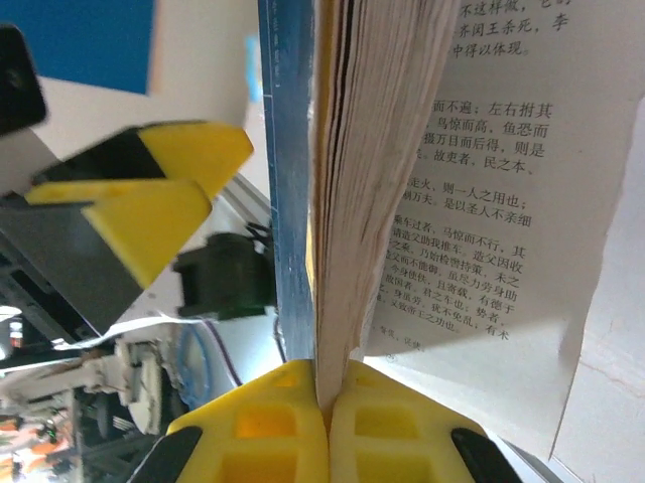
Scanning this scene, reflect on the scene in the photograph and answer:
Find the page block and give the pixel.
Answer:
(333, 201)

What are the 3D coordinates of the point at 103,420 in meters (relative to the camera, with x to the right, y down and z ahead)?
(-1.642, 1.352, 2.964)

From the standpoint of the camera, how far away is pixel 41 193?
14.2cm

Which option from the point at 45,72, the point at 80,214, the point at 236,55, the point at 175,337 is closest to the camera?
the point at 80,214

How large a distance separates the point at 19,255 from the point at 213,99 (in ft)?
1.757

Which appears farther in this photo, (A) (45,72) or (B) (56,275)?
(A) (45,72)

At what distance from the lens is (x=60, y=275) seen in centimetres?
14.1

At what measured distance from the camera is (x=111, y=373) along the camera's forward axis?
118.8 centimetres

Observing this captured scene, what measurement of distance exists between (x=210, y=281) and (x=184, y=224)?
0.247 m

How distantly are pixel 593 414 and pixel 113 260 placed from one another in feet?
0.911

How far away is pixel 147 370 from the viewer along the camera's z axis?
46.65 inches

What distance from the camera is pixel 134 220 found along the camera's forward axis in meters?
0.137

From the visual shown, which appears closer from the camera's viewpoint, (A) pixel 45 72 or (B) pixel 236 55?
(A) pixel 45 72

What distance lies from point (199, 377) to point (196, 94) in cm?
53.2

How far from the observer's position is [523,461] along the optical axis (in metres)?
0.274

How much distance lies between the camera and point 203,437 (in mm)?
61

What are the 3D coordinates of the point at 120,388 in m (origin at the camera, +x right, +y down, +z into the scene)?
(-0.605, 0.447, 1.188)

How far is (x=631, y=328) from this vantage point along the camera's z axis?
0.223 metres
